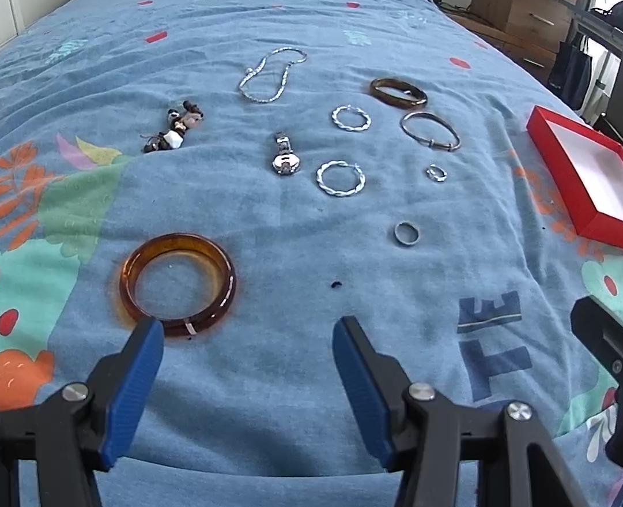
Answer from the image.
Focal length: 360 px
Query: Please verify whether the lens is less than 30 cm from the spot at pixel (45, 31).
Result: no
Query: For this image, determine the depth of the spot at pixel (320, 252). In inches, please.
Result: 9.5 in
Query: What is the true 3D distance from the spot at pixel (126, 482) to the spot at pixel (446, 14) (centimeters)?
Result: 191.2 cm
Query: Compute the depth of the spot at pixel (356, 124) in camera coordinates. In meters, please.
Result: 0.341 m
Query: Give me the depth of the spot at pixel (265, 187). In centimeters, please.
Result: 27.6 cm
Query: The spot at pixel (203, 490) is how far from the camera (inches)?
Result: 5.6 in
